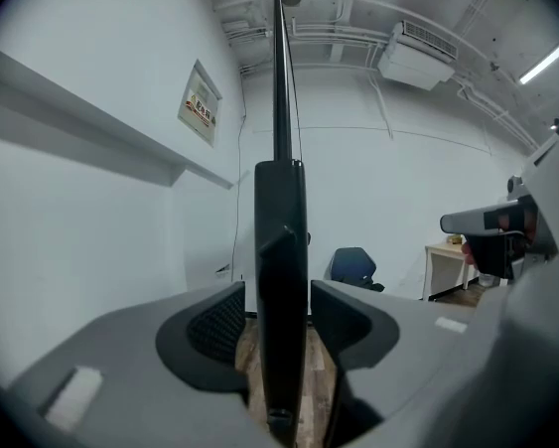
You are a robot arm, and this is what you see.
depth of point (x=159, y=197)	0.7 meters
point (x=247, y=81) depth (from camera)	1.5 meters
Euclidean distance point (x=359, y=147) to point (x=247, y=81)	1.7 meters
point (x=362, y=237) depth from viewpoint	1.5 meters
